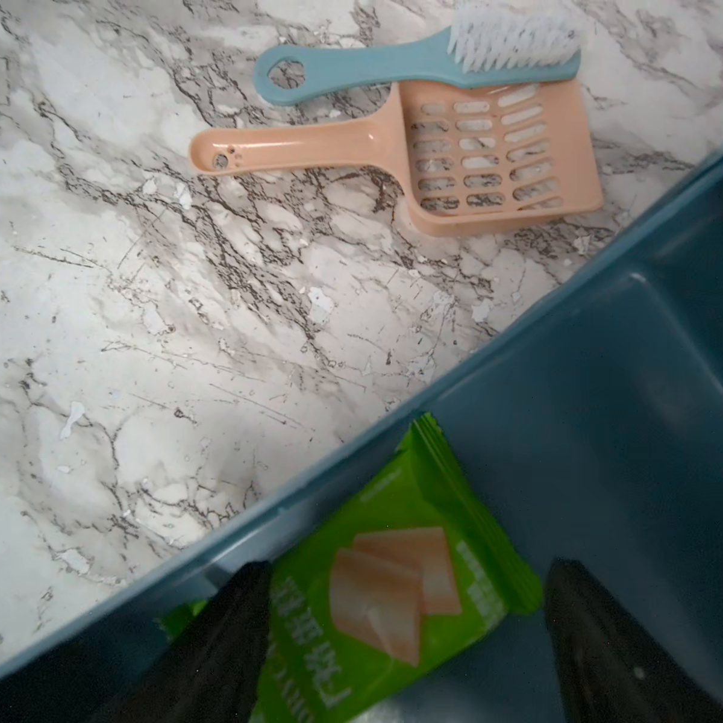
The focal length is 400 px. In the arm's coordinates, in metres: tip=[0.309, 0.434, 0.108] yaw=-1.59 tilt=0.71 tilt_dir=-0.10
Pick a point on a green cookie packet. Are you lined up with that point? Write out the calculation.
Green cookie packet: at (383, 600)
Spot straight below the gripper: (401, 586)
Offset right in the picture ≈ -0.004 m
Offset up in the picture ≈ -0.003 m
Picture right, in the arm's axes = (cos(yaw), sin(yaw)) = (cos(-1.59), sin(-1.59)) = (-0.019, -1.000)
Picture up, in the arm's axes = (-sin(yaw), cos(yaw)) = (1.000, -0.019)
Move = offset right · picture right + offset up · picture up = -0.004 · (-0.019, -1.000) + (-0.003) · (1.000, -0.019) = (-0.003, 0.004) m
New position = tip + move = (0.309, 0.434) + (-0.003, 0.004) = (0.306, 0.438) m
Length of the move = √((-0.003)² + 0.004²) = 0.005 m
Lined up (within 0.02 m)? 0.005 < 0.02, so yes
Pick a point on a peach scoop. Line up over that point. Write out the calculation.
Peach scoop: at (476, 156)
Spot straight below the gripper: (401, 586)
Offset right in the picture ≈ 0.046 m
Offset up in the picture ≈ 0.182 m
Picture right, in the arm's axes = (cos(yaw), sin(yaw)) = (cos(-1.59), sin(-1.59)) = (-0.019, -1.000)
Picture up, in the arm's axes = (-sin(yaw), cos(yaw)) = (1.000, -0.019)
Move = offset right · picture right + offset up · picture up = 0.046 · (-0.019, -1.000) + 0.182 · (1.000, -0.019) = (0.181, -0.049) m
New position = tip + move = (0.309, 0.434) + (0.181, -0.049) = (0.490, 0.385) m
Length of the move = √(0.181² + (-0.049)²) = 0.188 m
Lined up before moving (within 0.02 m)? 0.188 ≥ 0.02, so no
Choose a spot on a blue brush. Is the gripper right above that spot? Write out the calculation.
Blue brush: at (420, 60)
Spot straight below the gripper: (401, 586)
Offset right in the picture ≈ 0.011 m
Offset up in the picture ≈ 0.208 m
Picture right, in the arm's axes = (cos(yaw), sin(yaw)) = (cos(-1.59), sin(-1.59)) = (-0.019, -1.000)
Picture up, in the arm's axes = (-sin(yaw), cos(yaw)) = (1.000, -0.019)
Move = offset right · picture right + offset up · picture up = 0.011 · (-0.019, -1.000) + 0.208 · (1.000, -0.019) = (0.208, -0.015) m
New position = tip + move = (0.309, 0.434) + (0.208, -0.015) = (0.517, 0.419) m
Length of the move = √(0.208² + (-0.015)²) = 0.209 m
Lined up (within 0.02 m)? 0.209 ≥ 0.02, so no
